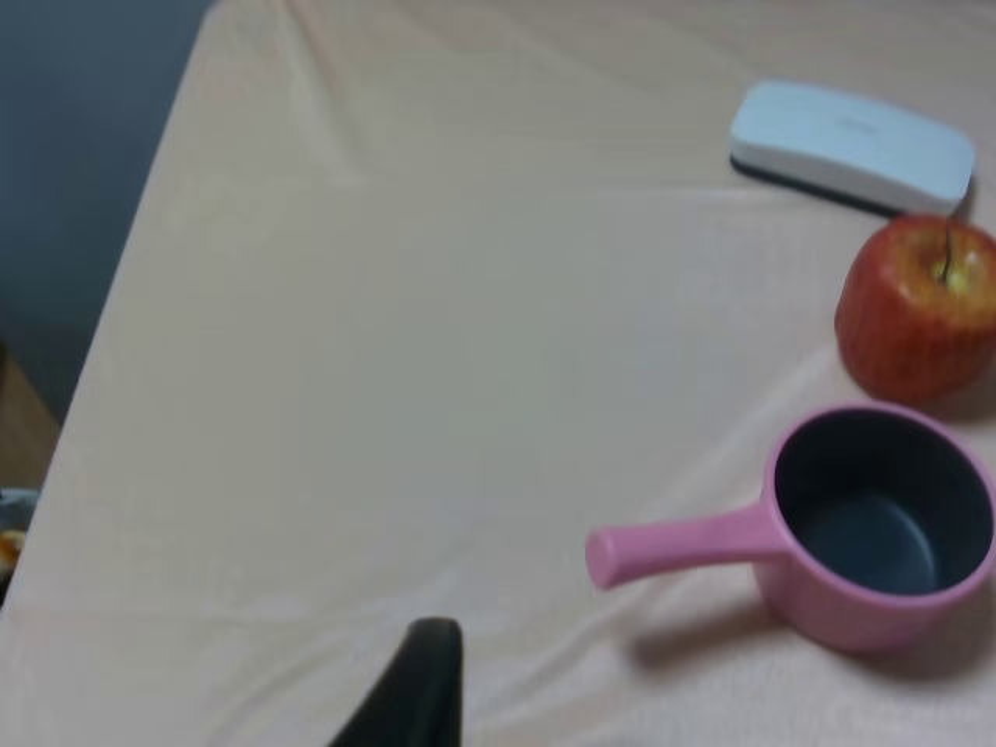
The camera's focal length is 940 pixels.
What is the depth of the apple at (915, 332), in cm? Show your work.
Actual size ≈ 8.2 cm
Edges: (915, 217), (915, 402)
Apparent size = 402 − 217 = 185 px
Depth = focal length × actual size / apparent size = 940 × 8.2 / 185 = 41.7 cm
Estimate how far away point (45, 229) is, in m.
0.839
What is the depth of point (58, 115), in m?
0.742
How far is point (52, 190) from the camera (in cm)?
80.4
